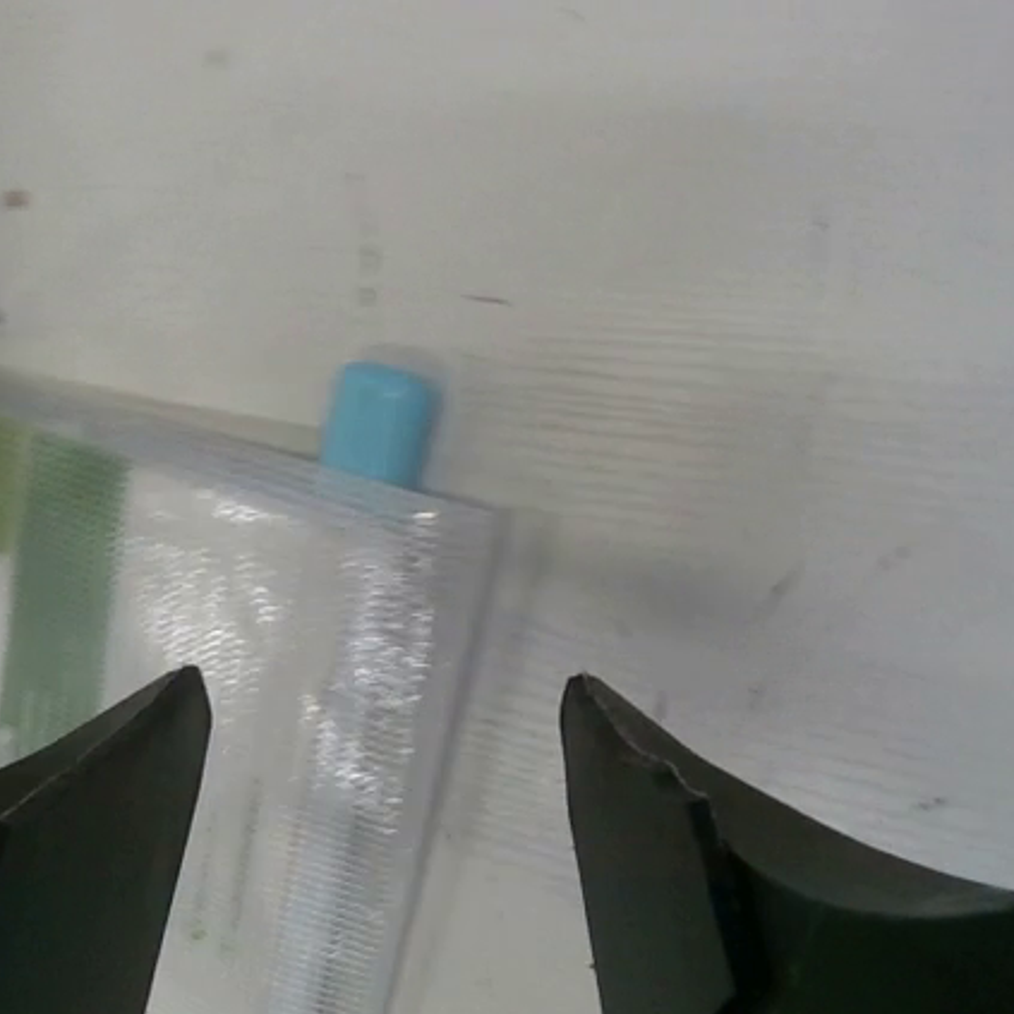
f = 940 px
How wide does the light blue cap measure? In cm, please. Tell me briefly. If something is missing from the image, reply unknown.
To grasp the light blue cap, the gripper must open about 2.6 cm.

